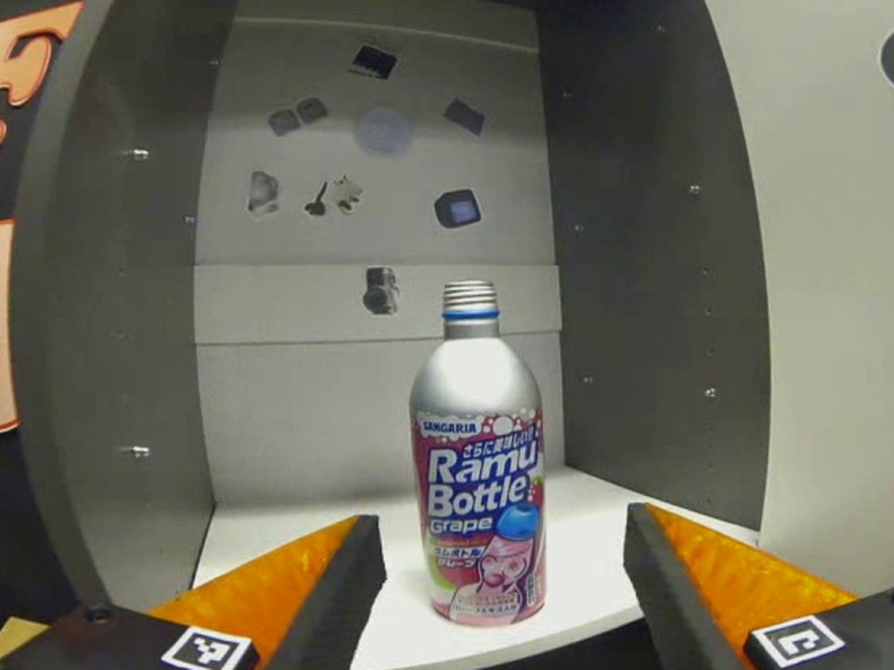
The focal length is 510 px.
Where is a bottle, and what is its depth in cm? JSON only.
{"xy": [477, 456], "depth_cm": 21.2}
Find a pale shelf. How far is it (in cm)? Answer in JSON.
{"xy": [593, 601], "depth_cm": 22.6}
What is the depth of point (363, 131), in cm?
46.5
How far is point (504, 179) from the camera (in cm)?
51.6
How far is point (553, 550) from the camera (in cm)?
30.2
